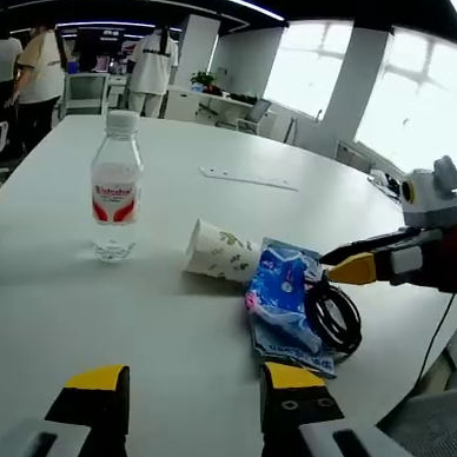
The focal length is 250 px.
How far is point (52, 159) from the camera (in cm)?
48.5
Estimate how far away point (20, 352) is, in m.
0.18
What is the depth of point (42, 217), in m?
0.33
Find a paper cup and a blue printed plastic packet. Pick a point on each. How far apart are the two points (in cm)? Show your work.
Paper cup: pixel (219, 253), depth ≈ 27.2 cm
Blue printed plastic packet: pixel (275, 298), depth ≈ 29.1 cm
Gap across the image ≈ 8.9 cm
Depth gap = 29.1 - 27.2 = 1.9 cm
Distance = √(gap across the image² + depth gap²) = √(8.9² + 1.9²) = 9.1 cm
